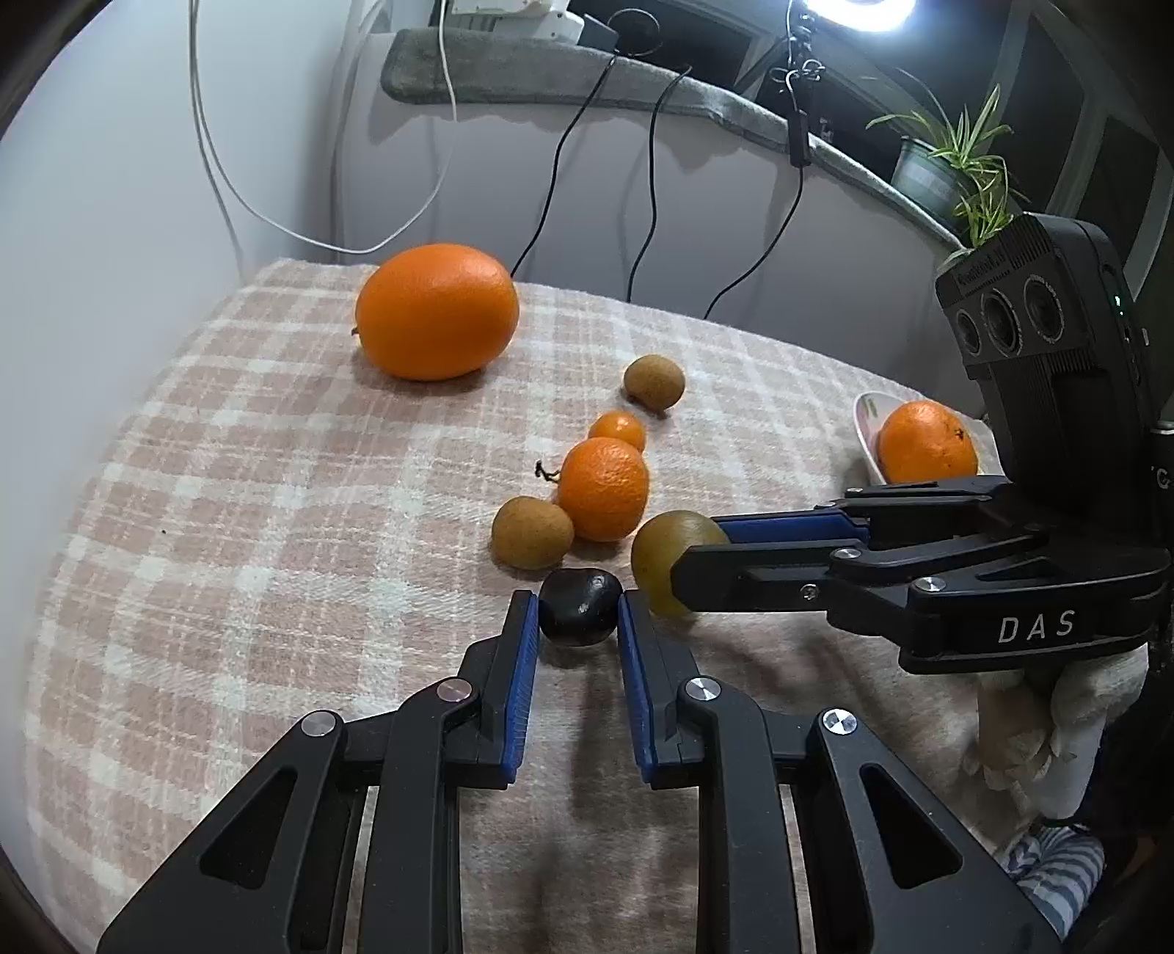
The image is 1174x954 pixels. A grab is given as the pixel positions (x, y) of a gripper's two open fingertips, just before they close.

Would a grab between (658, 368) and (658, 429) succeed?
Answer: Yes

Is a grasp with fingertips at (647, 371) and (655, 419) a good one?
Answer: Yes

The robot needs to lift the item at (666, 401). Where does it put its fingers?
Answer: [[620, 363], [687, 426]]

